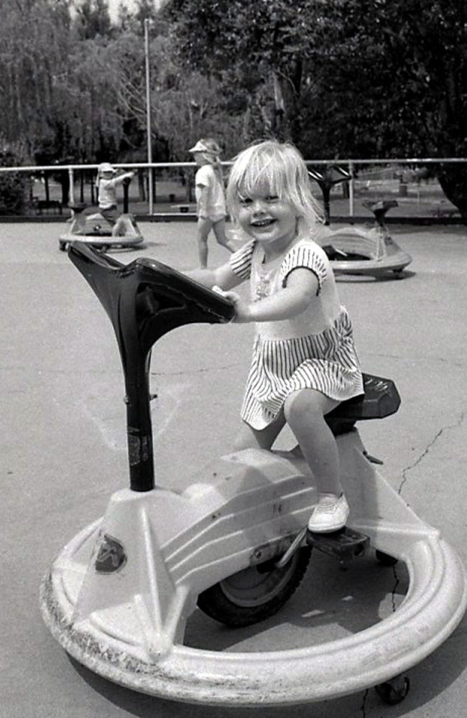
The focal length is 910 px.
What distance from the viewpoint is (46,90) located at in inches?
1022

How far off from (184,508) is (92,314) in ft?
17.6

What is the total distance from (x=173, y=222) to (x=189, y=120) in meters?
19.4

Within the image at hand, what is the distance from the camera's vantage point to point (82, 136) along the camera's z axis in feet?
99.0

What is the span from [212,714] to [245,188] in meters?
1.45

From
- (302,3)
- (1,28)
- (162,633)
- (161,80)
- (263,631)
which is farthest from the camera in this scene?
(161,80)

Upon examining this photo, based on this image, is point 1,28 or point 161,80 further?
point 161,80

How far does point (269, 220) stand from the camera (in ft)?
8.80

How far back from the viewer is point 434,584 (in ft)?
8.46

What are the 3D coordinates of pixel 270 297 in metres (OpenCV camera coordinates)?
(0.10, -0.17, 2.52)

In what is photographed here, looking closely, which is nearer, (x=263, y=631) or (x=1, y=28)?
(x=263, y=631)

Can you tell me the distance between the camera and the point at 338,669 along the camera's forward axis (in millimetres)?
2205

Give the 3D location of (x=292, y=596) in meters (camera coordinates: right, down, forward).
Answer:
(0.19, 0.77, 2.96)

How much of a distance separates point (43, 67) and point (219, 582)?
25.2m

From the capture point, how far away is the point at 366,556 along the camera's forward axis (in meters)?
3.20

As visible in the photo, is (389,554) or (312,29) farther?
(312,29)

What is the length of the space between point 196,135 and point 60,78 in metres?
8.77

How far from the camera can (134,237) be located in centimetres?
1208

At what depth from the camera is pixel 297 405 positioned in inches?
103

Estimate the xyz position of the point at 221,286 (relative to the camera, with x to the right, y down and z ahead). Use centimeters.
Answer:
(-4, -23, 289)

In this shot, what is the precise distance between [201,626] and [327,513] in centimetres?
53

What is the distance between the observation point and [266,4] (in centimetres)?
1440

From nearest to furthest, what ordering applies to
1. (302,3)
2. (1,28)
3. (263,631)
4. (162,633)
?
(162,633)
(263,631)
(302,3)
(1,28)
